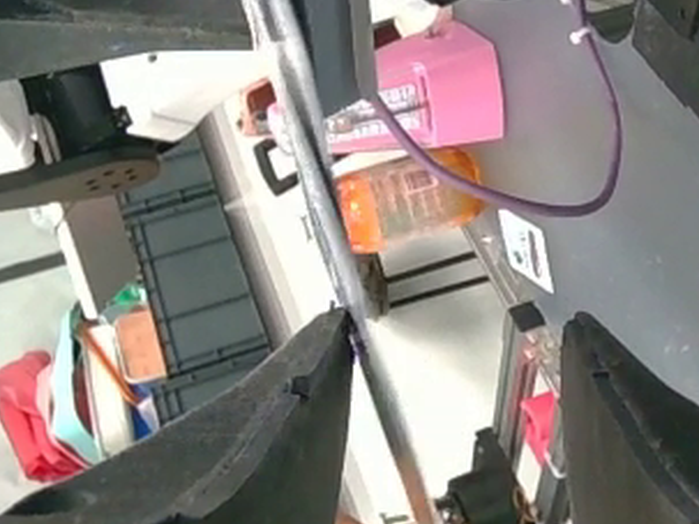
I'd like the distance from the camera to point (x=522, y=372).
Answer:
It's about 945 mm away.
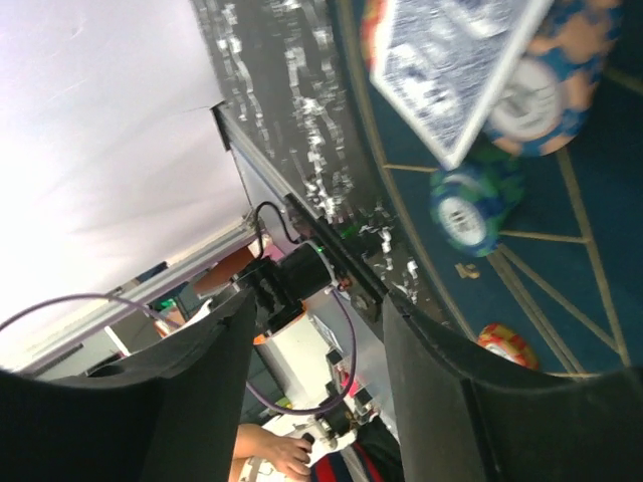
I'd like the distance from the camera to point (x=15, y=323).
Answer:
It's about 675 mm away.
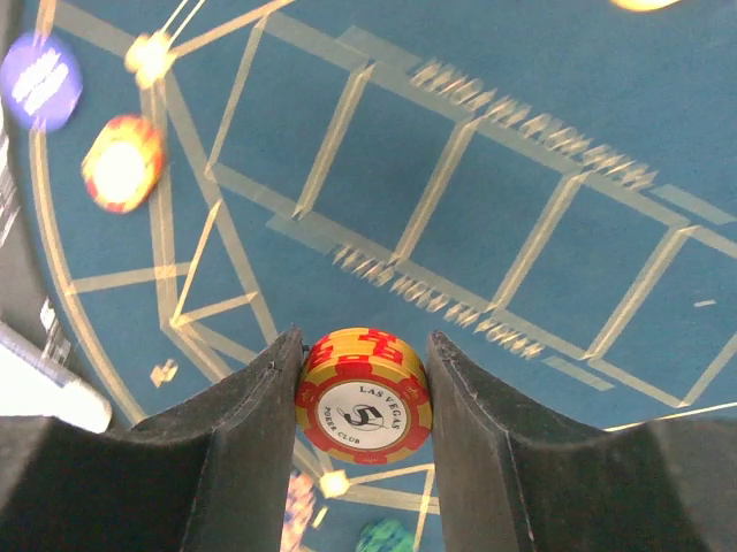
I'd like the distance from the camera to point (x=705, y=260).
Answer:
It's about 238 mm away.
